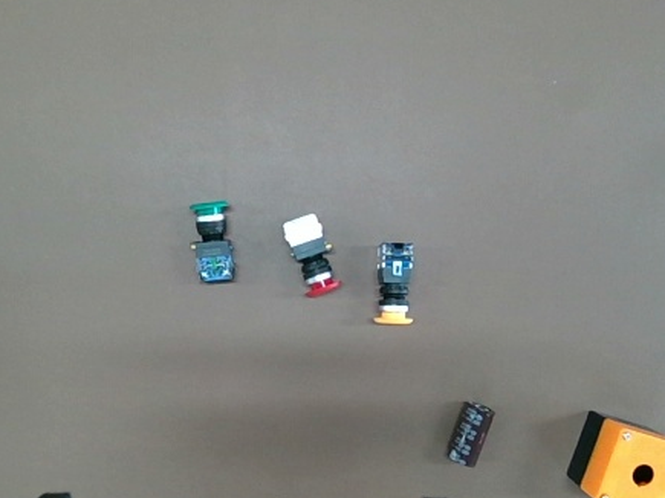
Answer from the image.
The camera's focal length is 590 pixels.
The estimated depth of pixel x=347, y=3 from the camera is 24.0 inches.
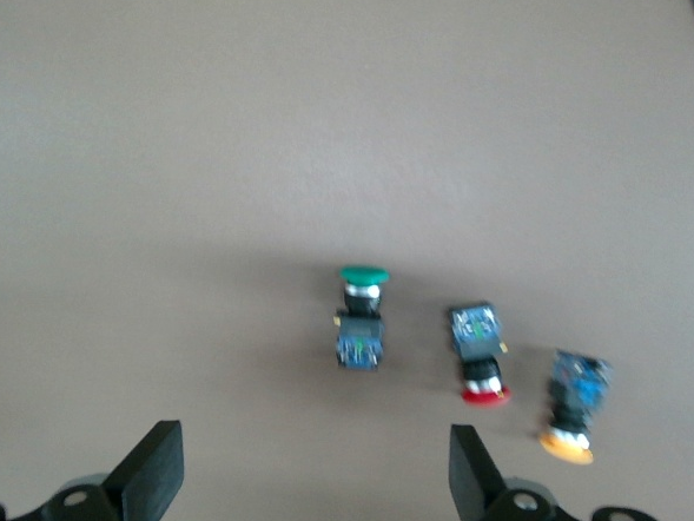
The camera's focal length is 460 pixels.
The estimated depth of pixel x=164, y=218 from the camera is 15.0 inches.
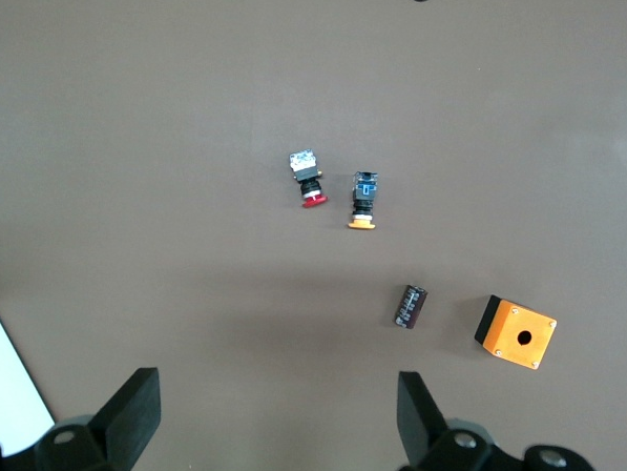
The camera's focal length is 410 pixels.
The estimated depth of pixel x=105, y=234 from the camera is 23.9 inches.
